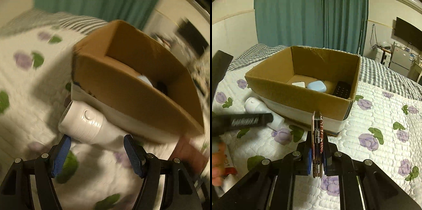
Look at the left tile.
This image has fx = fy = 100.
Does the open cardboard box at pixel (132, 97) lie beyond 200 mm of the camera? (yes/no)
no
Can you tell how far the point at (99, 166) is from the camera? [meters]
About 0.112 m.
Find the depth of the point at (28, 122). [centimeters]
10.4 cm, roughly.
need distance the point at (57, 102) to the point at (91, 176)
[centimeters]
roughly 11.7 cm
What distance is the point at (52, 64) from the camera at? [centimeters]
Roughly 16.4 cm from the viewpoint.
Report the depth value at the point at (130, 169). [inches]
Somewhere near 4.9 in.
